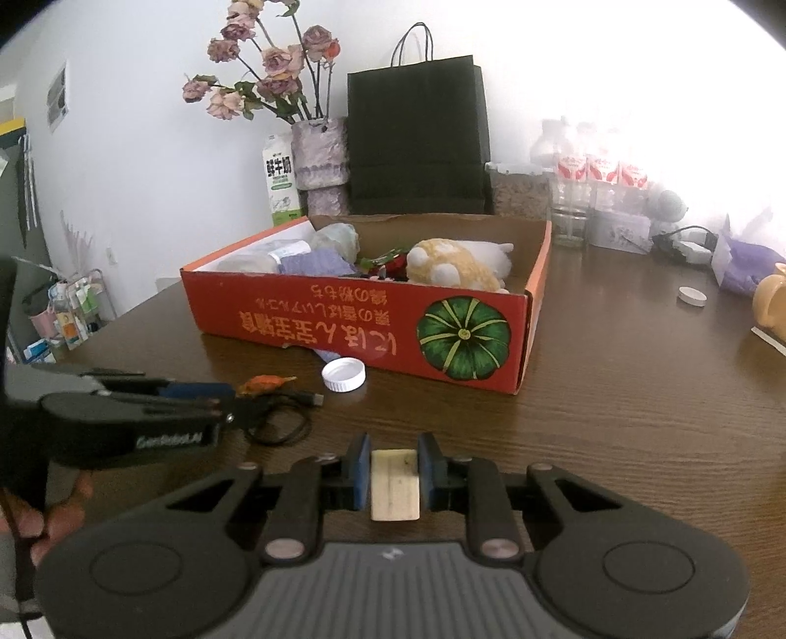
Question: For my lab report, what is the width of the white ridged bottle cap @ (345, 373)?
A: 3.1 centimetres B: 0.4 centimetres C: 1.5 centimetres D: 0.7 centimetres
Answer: A: 3.1 centimetres

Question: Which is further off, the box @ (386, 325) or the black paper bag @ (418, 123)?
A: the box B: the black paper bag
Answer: B: the black paper bag

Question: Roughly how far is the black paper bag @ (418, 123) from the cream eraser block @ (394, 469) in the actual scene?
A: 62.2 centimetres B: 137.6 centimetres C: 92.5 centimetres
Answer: A: 62.2 centimetres

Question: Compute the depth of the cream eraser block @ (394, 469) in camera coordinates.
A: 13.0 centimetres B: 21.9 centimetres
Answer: A: 13.0 centimetres

